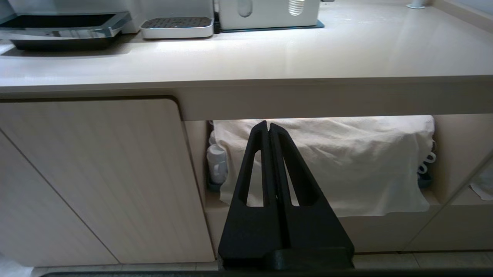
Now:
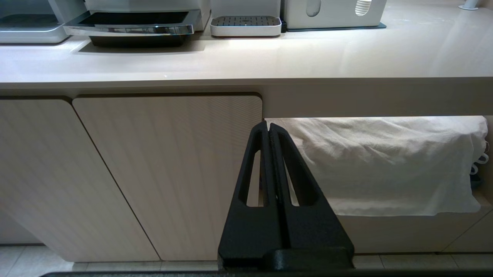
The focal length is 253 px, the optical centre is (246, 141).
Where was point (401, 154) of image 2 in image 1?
[348, 155]
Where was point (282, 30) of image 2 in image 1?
[216, 32]
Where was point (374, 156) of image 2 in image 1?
[320, 157]
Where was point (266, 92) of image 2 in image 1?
[183, 95]
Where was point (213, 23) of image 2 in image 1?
[144, 25]
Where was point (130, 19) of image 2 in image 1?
[54, 22]
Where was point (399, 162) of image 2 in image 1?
[346, 162]
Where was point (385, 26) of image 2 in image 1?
[323, 25]
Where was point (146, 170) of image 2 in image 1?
[80, 174]
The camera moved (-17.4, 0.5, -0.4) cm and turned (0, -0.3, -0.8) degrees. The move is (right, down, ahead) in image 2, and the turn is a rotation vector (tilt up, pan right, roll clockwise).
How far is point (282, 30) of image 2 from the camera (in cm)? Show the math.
In image 1: (216, 32)
Lens distortion: small
Corrected for the turn = (216, 32) rotated by (0, 0.3, 0.8) degrees = (219, 32)
Shift in x = 219 - 282 = -63 px
Pixels from centre = 219 - 246 = -27 px
Depth = (focal length · move right - pixels from centre · move ahead) / shift = (253 · (-17.4) - (-27) · (-0.4)) / (-63) = (-4402.2 - 10.8) / (-63) = -4413 / (-63) = 70.0 cm
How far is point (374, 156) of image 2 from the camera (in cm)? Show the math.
In image 1: (320, 157)
Lens distortion: small
Corrected for the turn = (320, 157) rotated by (0, 0.3, 0.8) degrees = (321, 158)
Shift in x = 321 - 374 = -53 px
Pixels from centre = 321 - 246 = 75 px
Depth = (focal length · move right - pixels from centre · move ahead) / shift = (253 · (-17.4) - 75 · (-0.4)) / (-53) = (-4402.2 - (-30)) / (-53) = -4372.2 / (-53) = 82.5 cm
